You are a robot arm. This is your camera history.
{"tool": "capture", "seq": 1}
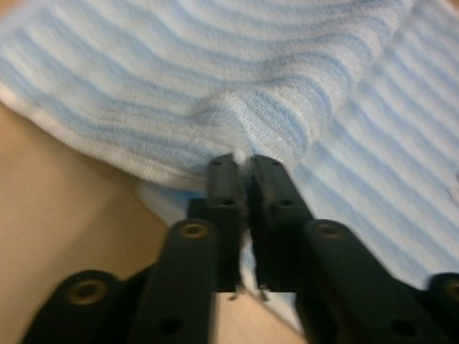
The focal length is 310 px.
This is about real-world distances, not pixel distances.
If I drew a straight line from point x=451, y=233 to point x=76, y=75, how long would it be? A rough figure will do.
Looks like 9 inches.
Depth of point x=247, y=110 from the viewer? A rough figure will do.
Looks like 5 inches.
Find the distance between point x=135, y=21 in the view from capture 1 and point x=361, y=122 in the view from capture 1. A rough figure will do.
Roughly 6 inches.
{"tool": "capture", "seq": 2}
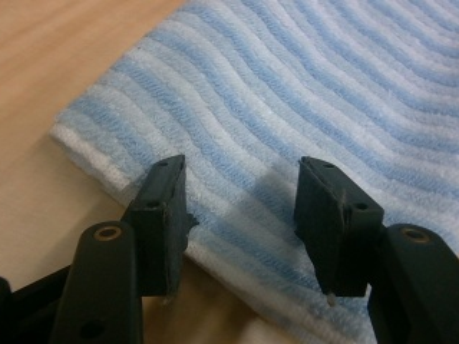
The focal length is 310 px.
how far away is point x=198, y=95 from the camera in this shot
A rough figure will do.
Approximately 5 inches.
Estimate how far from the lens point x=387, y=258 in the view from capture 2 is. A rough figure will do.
Around 3 inches.
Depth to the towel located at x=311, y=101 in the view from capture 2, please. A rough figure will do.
6 inches, roughly.
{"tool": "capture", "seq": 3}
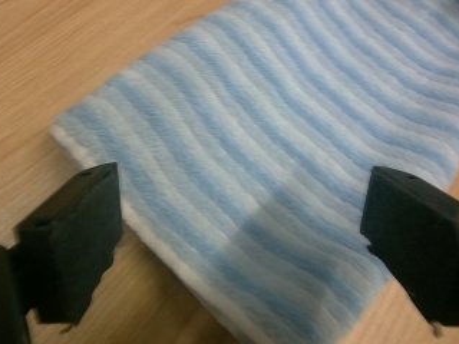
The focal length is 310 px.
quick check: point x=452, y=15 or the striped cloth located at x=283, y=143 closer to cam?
The striped cloth located at x=283, y=143 is nearer the lens.
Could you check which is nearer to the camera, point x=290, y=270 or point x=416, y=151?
Point x=290, y=270 is closer.
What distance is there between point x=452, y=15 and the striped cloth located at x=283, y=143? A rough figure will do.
~6 inches
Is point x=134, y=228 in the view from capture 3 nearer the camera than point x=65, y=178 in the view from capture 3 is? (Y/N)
Y
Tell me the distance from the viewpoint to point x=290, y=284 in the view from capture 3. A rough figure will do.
Around 4 inches.
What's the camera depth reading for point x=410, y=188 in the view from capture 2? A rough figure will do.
Looks like 5 inches.
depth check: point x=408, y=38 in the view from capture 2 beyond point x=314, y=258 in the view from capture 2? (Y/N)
Y
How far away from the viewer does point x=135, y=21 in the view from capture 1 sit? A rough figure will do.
Roughly 7 inches.
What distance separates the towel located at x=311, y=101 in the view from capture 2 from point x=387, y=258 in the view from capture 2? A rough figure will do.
Estimated: 4 inches.
